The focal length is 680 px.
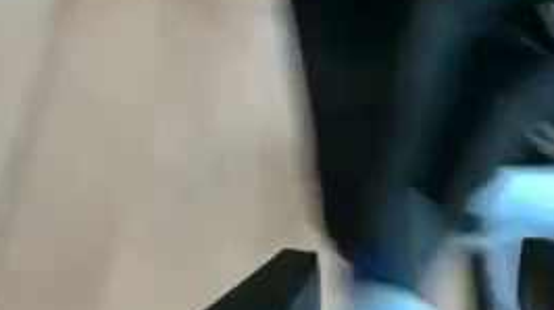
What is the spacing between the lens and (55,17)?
0.289 metres

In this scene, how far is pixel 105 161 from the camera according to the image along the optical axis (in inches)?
11.37

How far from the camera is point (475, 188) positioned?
15.1cm

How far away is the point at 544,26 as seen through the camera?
6.65 inches

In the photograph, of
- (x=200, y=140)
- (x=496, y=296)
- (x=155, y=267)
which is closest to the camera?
(x=155, y=267)

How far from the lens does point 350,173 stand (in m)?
0.134

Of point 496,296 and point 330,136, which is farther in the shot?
point 496,296

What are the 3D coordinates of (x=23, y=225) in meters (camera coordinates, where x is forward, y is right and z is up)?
(0.247, -0.087, -0.025)

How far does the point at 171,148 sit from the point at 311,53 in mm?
189

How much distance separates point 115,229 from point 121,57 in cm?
8.3

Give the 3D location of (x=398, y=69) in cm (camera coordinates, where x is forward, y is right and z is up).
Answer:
(13.4, 2.5, 1.7)

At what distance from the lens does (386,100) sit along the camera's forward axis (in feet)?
0.438

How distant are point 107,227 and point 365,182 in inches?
6.75

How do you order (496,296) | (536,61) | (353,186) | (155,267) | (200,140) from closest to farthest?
(353,186), (536,61), (155,267), (200,140), (496,296)

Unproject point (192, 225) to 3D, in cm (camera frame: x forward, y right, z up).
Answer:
(32.5, -3.8, -3.3)

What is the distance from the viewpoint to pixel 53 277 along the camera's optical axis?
250mm

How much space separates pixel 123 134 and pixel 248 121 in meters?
0.105

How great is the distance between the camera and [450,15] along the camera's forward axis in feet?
0.443

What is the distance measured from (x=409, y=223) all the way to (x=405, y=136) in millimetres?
18

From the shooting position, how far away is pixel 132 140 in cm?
30.6

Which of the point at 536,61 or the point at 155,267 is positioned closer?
the point at 536,61

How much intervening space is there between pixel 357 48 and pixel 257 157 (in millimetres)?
251

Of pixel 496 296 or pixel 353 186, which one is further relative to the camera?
pixel 496 296
